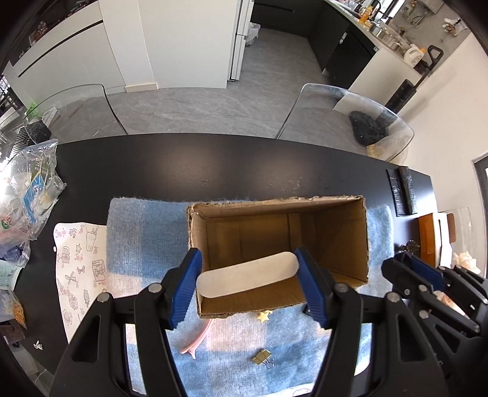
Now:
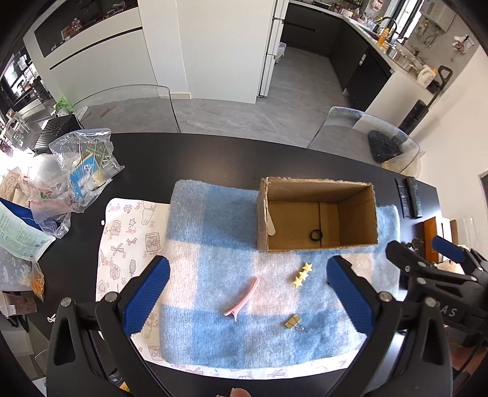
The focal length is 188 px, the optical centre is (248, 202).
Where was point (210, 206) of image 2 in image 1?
[147, 230]
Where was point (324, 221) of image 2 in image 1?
[296, 237]
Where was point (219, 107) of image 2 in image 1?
[187, 95]
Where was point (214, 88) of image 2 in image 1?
[181, 75]
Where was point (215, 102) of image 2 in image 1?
[184, 90]
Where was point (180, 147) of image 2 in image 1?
[119, 153]
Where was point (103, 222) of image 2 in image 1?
[55, 248]
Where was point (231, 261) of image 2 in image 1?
hidden
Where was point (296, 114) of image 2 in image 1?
[271, 96]
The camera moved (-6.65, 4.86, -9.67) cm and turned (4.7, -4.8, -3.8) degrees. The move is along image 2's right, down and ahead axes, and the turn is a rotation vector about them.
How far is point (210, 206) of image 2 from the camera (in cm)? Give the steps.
Same point in image 1: (147, 230)
Lens distortion: too large to triangulate
Depth by eye ≈ 37.9 cm
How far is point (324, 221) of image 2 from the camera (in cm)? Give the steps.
Same point in image 1: (296, 237)
Lens distortion: too large to triangulate
Depth by eye ≈ 38.7 cm
